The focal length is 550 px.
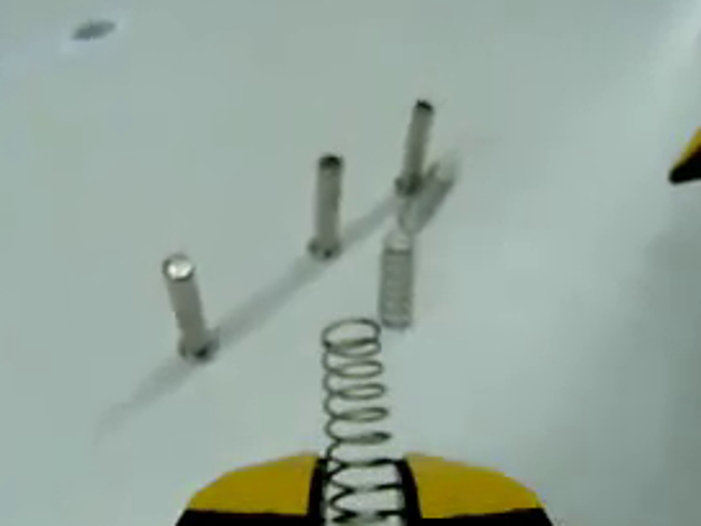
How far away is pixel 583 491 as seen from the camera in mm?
202

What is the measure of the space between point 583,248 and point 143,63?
0.35 metres

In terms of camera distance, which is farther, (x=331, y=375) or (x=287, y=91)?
(x=287, y=91)

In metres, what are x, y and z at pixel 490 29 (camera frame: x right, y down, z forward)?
(0.140, -0.227, 0.492)

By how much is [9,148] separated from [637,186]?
1.432ft

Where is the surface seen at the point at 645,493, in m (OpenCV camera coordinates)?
(0.127, 0.104, 0.200)

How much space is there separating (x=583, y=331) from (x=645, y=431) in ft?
0.20

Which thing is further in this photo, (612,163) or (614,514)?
(612,163)

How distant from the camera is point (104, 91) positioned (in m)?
0.37

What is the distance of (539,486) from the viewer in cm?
20.5

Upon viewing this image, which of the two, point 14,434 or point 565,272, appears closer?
point 14,434

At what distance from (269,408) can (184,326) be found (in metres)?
0.05

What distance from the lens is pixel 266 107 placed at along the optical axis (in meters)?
0.37

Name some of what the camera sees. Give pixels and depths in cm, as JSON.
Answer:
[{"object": "spring", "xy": [356, 395], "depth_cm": 22.6}]

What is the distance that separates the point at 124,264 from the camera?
0.869 ft

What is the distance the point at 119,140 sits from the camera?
1.084ft

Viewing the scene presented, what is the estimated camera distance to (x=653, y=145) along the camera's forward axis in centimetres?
38.0

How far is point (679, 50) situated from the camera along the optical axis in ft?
1.75
